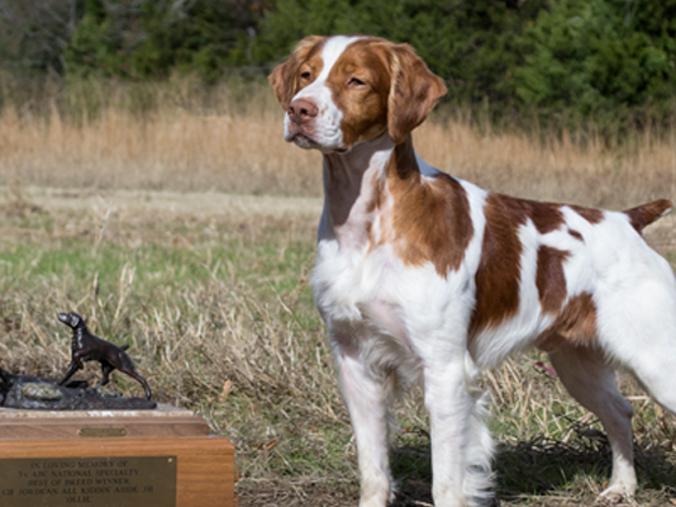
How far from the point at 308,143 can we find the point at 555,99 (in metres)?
19.4

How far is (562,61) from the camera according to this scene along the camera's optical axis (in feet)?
72.5

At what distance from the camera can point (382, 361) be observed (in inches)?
135

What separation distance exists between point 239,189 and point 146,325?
30.6ft

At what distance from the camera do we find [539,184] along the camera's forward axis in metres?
13.1

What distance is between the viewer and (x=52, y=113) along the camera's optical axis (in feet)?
55.0

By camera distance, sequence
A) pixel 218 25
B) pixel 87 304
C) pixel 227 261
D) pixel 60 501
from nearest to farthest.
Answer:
pixel 60 501, pixel 87 304, pixel 227 261, pixel 218 25

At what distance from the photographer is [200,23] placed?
29.9 meters

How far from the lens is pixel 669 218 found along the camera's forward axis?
439 inches

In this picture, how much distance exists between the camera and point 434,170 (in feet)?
11.8

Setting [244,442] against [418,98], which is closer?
[418,98]

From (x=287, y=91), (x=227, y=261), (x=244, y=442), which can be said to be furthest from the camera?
(x=227, y=261)

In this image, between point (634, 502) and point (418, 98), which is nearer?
point (418, 98)

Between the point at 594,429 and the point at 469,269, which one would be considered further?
the point at 594,429

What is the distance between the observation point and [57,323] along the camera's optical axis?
5.42 meters

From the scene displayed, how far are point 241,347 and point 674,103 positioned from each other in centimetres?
1344

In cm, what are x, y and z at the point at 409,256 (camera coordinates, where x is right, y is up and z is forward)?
(21, -1, 325)

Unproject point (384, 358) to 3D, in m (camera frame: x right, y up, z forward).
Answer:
(0.14, -0.33, 3.41)

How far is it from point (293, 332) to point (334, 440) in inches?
40.7

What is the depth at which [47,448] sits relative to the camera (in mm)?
2883

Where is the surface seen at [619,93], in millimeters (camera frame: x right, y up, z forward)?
(5141, 2922, 20176)

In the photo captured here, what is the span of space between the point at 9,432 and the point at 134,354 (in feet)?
7.79

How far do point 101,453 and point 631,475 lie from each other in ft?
6.84
